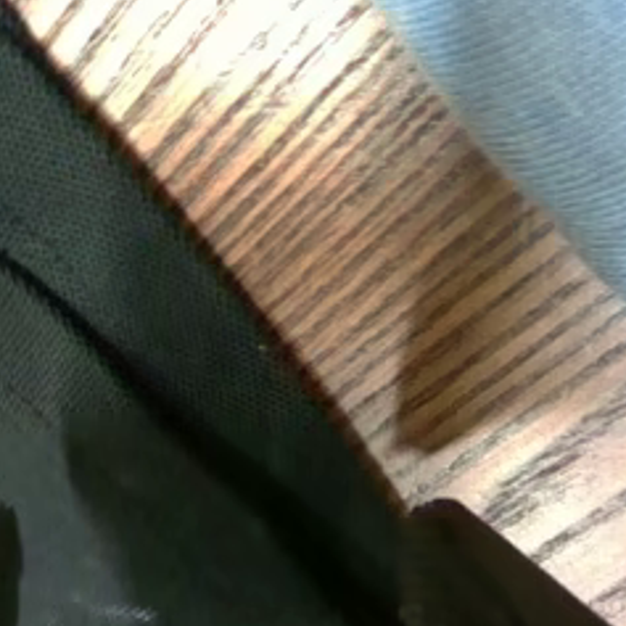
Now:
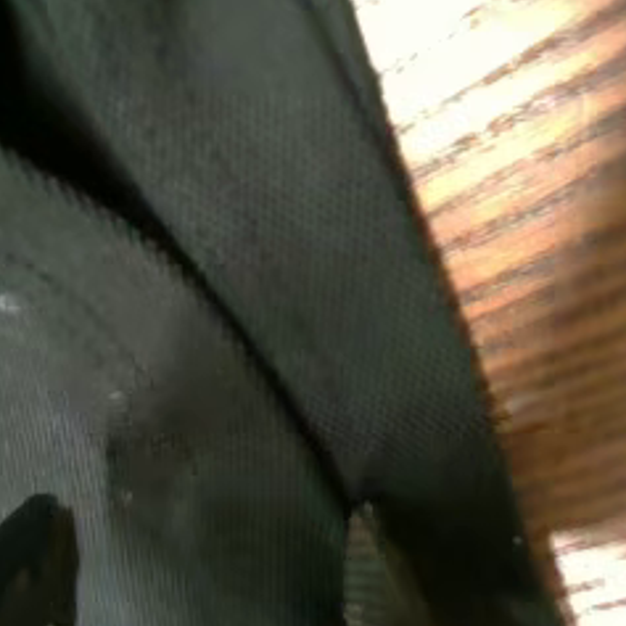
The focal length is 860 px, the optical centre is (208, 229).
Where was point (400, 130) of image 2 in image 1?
[50, 41]
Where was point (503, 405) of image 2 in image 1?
[213, 249]
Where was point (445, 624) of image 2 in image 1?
on the gripper
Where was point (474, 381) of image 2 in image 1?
[181, 235]
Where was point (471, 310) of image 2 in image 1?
[158, 174]
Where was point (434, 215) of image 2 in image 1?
[100, 103]
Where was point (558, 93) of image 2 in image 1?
out of view
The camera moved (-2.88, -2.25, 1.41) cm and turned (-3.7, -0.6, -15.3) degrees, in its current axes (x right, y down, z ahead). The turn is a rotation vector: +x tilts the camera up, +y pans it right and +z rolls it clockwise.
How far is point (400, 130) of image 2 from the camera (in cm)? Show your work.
Same point in image 1: (50, 41)
Lens distortion: small
Corrected for the turn = (50, 41) rotated by (3.7, 0.6, 15.3) degrees = (120, -52)
Parallax in x = 120 - 400 = -280 px
Pixels from centre = 120 - 208 = -88 px
Depth = (focal length * move right - pixels from centre * move ahead) / parallax = (860 * (-2.88) - (-88) * 1.41) / (-280) = (-2476.8 - (-124.08)) / (-280) = -2352.72 / (-280) = 8.4 cm
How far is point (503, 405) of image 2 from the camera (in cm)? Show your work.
Same point in image 1: (213, 249)
Lens distortion: small
Corrected for the turn = (213, 249) rotated by (3.7, 0.6, 15.3) degrees = (224, 196)
Parallax in x = 224 - 503 = -279 px
Pixels from centre = 224 - 208 = 16 px
Depth = (focal length * move right - pixels from centre * move ahead) / parallax = (860 * (-2.88) - 16 * 1.41) / (-279) = (-2476.8 - 22.56) / (-279) = -2499.36 / (-279) = 9.0 cm
